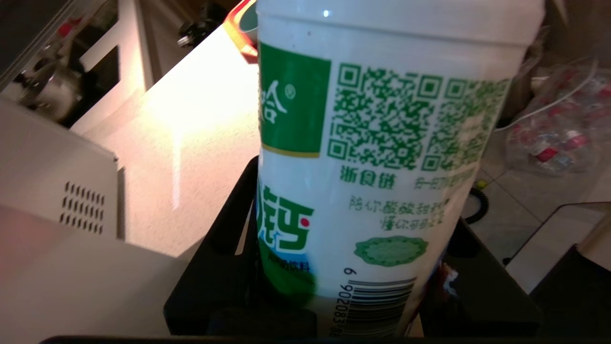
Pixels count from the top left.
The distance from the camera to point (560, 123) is 97.9 centimetres.
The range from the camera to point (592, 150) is 93.3 centimetres.
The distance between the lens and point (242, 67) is 70.8 centimetres.
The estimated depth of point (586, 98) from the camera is 96.2 centimetres.
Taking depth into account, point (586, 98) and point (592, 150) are 16.8 centimetres apart.
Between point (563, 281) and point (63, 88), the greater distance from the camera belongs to point (63, 88).
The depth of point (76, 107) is 107.9 centimetres.
